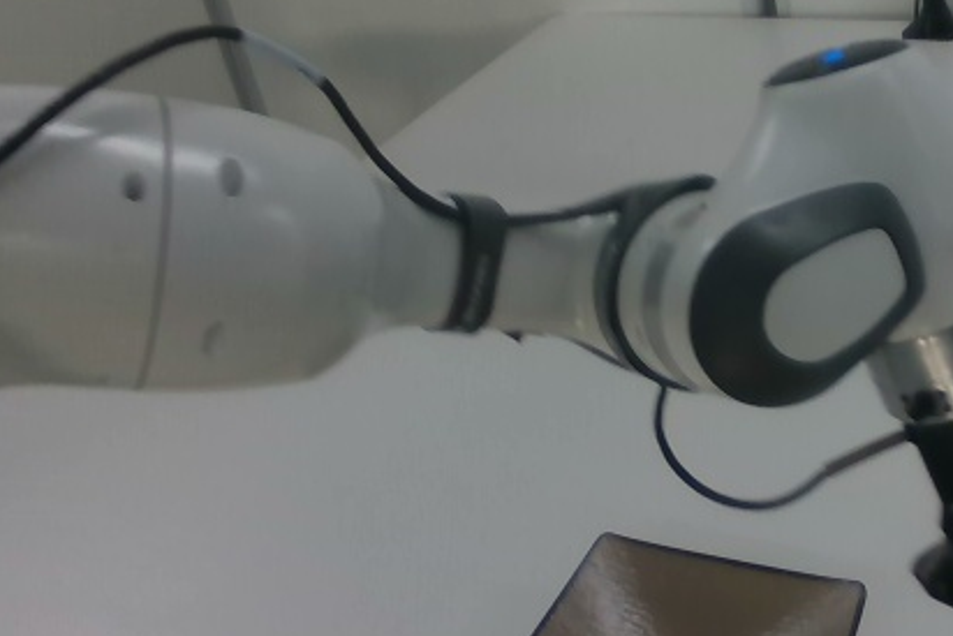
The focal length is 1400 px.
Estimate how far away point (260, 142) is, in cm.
49.6
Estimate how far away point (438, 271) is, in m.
0.63
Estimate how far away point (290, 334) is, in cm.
49.9
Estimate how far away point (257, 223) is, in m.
0.48
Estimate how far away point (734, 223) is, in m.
0.59
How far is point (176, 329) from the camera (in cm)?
47.8
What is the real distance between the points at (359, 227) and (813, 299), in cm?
19.0
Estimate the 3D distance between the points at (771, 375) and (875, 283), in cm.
6.0
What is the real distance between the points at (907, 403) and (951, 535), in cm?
8.7
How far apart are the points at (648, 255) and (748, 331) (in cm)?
6.8
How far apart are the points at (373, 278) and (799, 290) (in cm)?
17.4
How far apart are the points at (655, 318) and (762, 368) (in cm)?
5.5
